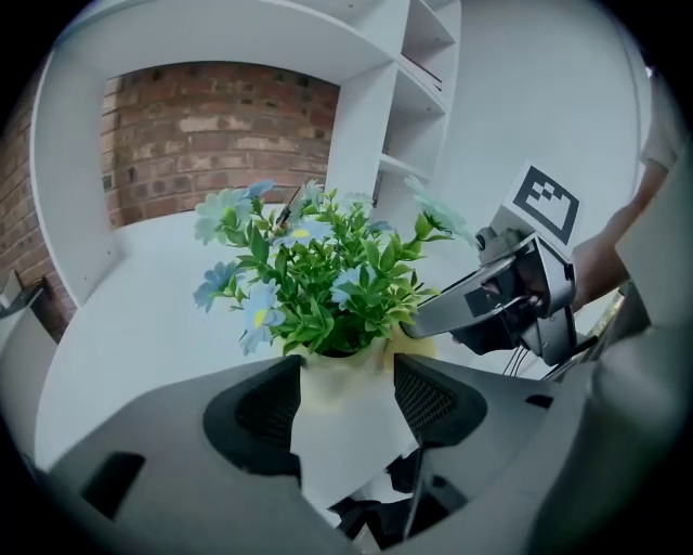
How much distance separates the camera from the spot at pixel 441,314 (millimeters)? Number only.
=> 121
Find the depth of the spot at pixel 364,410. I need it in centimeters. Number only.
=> 13.5
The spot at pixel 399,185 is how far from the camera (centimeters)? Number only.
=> 60.2
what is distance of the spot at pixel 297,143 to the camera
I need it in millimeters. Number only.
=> 468
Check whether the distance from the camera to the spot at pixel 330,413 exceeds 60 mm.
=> yes
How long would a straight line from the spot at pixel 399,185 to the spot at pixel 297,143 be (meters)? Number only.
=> 0.420
